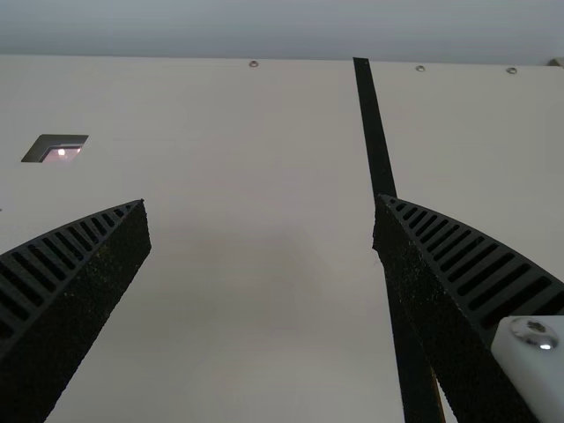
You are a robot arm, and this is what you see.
* **the point at column 88, row 210 distance from viewpoint:** 36 cm
* **the point at column 128, row 144 distance from viewpoint:** 42 cm
* **the point at column 523, row 176 distance from viewpoint:** 37 cm
* **the point at column 327, row 327 distance from viewpoint:** 27 cm
